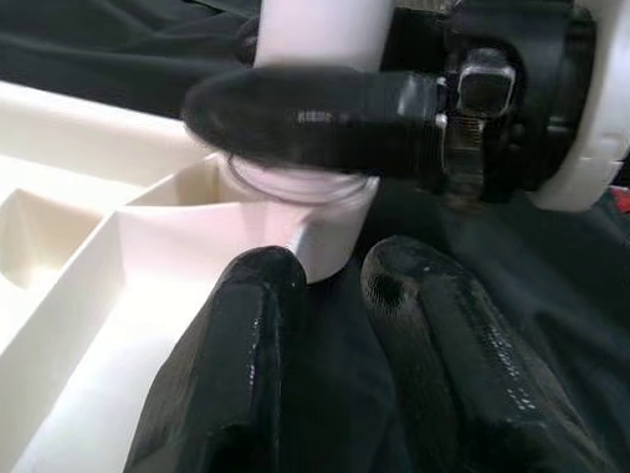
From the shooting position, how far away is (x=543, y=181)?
0.119 m

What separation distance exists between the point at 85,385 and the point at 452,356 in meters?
0.117

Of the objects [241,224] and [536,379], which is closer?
[536,379]

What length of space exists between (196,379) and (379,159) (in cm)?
7.1

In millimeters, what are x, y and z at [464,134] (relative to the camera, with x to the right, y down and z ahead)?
(32, -22, 110)

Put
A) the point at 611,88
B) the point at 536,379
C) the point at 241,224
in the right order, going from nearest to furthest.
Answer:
the point at 536,379 → the point at 611,88 → the point at 241,224

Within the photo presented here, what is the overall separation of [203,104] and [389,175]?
0.159ft

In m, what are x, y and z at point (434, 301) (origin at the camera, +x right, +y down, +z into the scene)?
(0.017, 0.009, 0.072)

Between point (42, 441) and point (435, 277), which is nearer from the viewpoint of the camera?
point (435, 277)

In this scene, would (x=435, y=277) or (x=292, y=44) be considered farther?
(x=292, y=44)

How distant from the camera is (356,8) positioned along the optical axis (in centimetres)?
12.4

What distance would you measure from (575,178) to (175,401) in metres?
0.096

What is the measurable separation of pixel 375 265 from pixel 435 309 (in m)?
0.029

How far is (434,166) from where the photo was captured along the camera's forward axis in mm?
114

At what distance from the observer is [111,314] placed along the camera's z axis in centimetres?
16.1

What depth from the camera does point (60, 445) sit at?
5.04 inches

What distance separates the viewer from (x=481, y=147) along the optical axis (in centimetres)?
11.2

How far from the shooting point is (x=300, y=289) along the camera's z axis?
0.317ft

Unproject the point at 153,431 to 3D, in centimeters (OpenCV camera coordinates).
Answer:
(-2.0, 2.4, 6.0)

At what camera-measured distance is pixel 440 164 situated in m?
0.114

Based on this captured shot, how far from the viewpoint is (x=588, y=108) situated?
0.106 metres

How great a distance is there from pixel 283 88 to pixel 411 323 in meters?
0.066

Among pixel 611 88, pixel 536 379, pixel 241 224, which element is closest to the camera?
pixel 536 379
